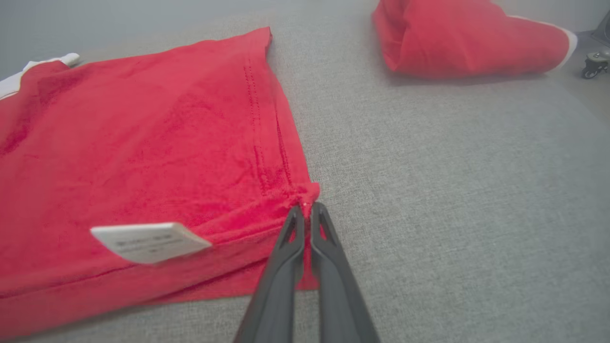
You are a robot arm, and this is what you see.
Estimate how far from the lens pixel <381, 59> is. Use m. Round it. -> ~0.20 m.
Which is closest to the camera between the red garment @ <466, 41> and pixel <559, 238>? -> Pixel <559, 238>.
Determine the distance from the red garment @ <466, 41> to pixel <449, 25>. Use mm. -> ~18 mm.
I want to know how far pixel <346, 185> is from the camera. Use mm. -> ~142 mm.
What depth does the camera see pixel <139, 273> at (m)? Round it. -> ~0.12 m.
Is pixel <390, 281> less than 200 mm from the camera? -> Yes.
